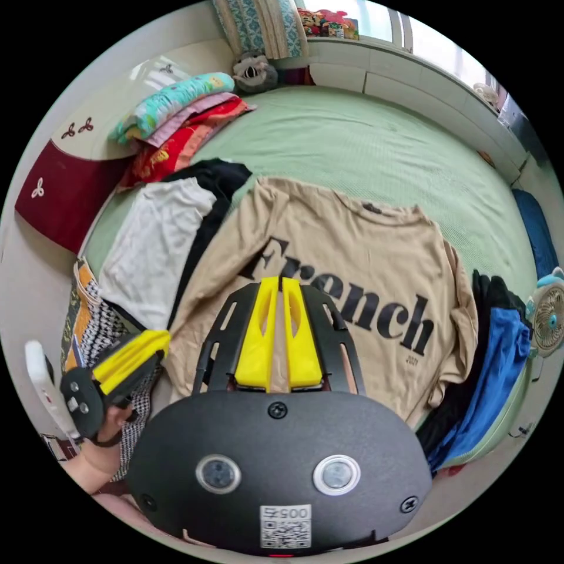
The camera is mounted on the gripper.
Looking through the camera, the point at (386, 277) is about 28.5 cm away.
From where the picture was taken, the point at (352, 143) is about 40.1 cm away.
Seen from the camera, the point at (197, 235) lies at a depth of 30.5 cm.
In the real scene, the point at (190, 159) and the point at (352, 143) are separated by 62.0 cm, point to point.
The scene depth at the point at (188, 227) is 29.1 cm.
The distance from the camera to the point at (371, 219) is 31.2 cm.
